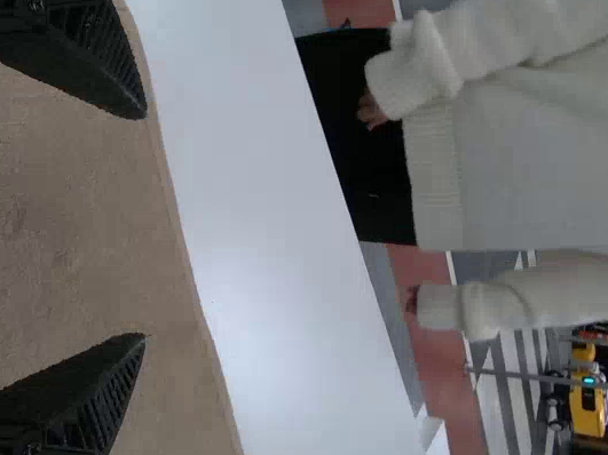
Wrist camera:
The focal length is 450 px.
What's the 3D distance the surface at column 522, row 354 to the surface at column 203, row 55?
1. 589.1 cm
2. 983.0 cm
1
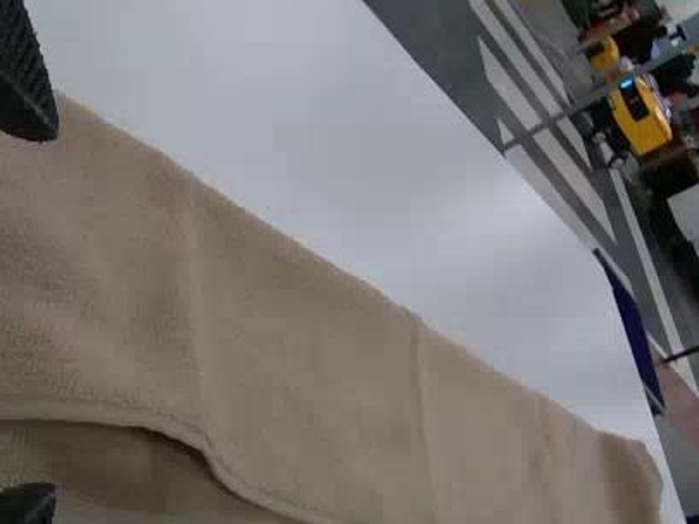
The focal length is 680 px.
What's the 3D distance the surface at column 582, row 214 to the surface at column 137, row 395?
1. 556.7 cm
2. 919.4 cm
1
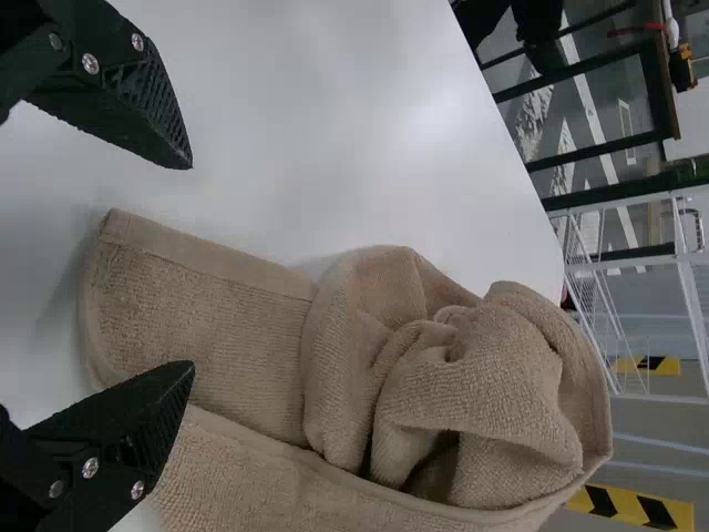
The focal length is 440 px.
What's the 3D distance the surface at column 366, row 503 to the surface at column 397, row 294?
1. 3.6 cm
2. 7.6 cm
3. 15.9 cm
3
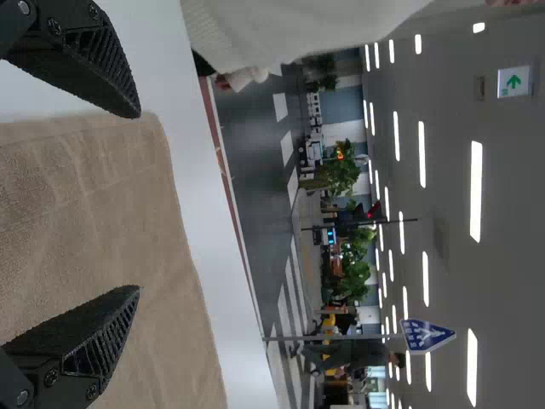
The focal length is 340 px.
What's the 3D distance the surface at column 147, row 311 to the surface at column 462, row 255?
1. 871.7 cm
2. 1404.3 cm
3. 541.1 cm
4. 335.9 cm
3
